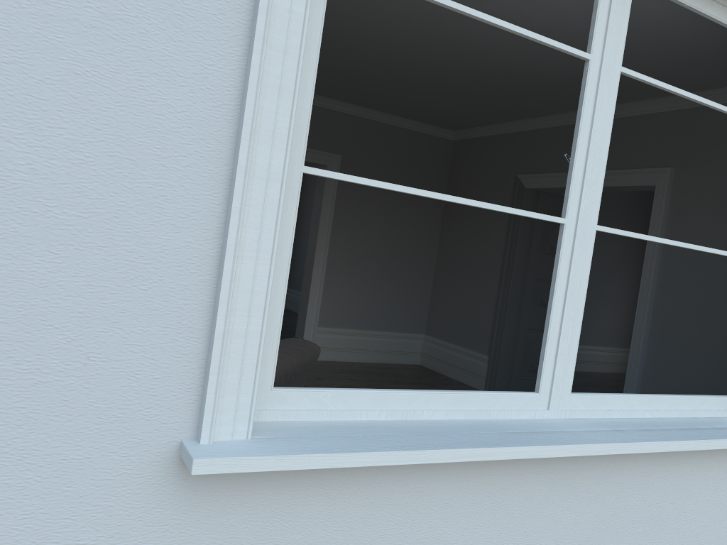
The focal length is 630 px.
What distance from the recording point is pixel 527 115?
19.7 feet

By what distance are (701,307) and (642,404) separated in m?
2.46

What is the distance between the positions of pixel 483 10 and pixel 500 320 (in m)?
3.36

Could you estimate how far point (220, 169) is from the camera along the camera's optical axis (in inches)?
56.4

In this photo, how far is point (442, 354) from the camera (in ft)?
23.0

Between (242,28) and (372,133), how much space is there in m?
5.50

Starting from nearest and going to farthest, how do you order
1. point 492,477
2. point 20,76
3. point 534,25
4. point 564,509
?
point 20,76
point 492,477
point 564,509
point 534,25

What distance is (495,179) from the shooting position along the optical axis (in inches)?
260

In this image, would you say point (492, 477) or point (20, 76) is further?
point (492, 477)

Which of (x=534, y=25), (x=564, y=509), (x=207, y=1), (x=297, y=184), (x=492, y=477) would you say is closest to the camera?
(x=207, y=1)

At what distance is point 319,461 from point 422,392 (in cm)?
53

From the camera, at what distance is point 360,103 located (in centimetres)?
653

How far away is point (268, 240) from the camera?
1.49 meters

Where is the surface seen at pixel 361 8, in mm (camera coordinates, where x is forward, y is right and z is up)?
(3914, -11, 1614)

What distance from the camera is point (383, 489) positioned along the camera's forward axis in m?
1.73

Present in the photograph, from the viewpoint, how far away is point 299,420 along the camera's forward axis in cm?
173

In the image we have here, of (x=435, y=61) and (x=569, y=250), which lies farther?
(x=435, y=61)

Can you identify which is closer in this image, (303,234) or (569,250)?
(569,250)

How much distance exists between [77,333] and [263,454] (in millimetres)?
483

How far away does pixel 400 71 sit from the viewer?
16.9 feet

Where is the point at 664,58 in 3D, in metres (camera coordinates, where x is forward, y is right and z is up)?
(4.03, 1.93, 1.34)

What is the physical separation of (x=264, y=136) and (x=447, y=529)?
48.6 inches

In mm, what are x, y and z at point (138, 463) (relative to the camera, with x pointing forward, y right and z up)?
(1412, -504, -437)
